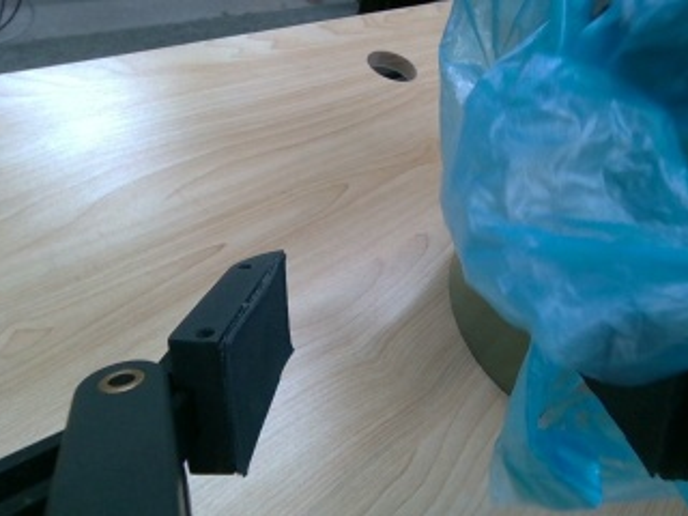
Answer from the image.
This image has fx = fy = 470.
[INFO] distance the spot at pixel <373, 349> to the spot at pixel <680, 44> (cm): 20.7
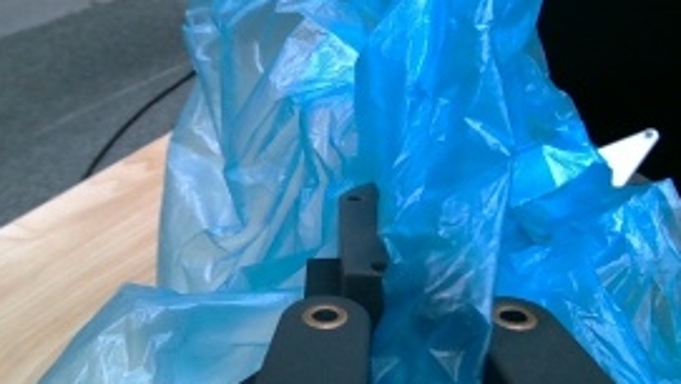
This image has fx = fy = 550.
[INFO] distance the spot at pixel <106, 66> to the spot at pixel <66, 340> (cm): 136.4
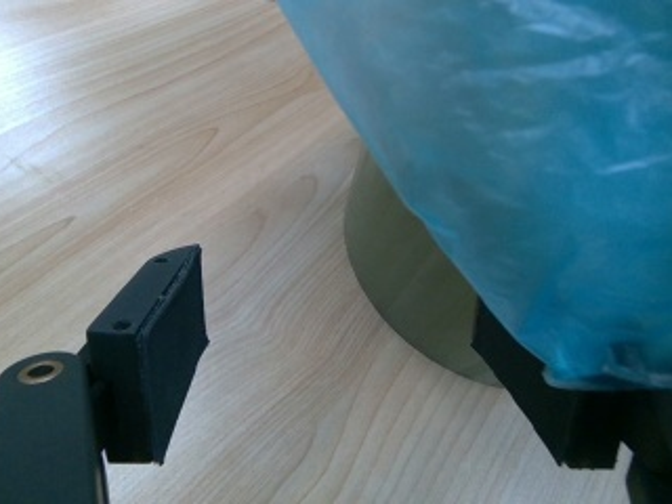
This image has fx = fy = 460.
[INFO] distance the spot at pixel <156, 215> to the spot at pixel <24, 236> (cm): 6.1
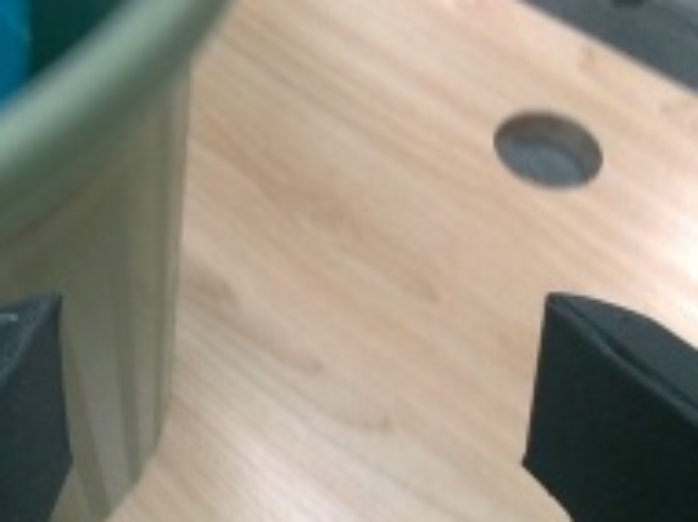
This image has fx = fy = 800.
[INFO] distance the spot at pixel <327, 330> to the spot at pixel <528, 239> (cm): 10.1
